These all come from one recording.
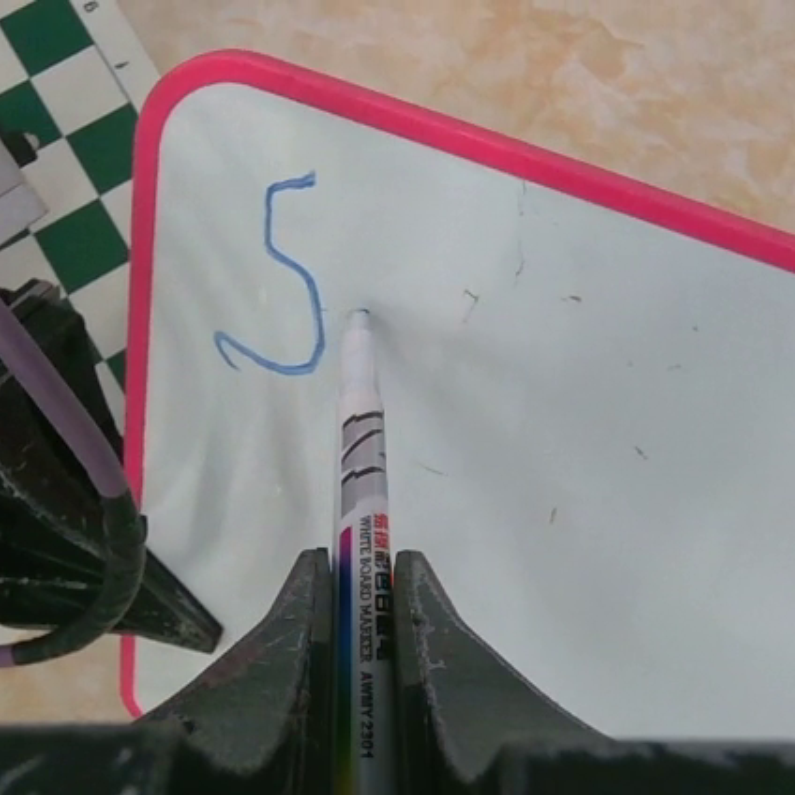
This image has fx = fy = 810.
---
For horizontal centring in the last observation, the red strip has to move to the right.
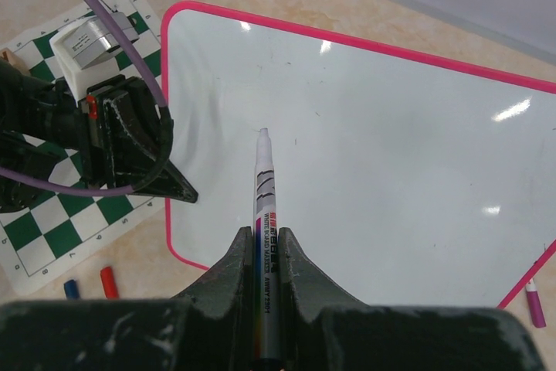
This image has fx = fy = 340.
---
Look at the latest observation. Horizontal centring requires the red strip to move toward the left.
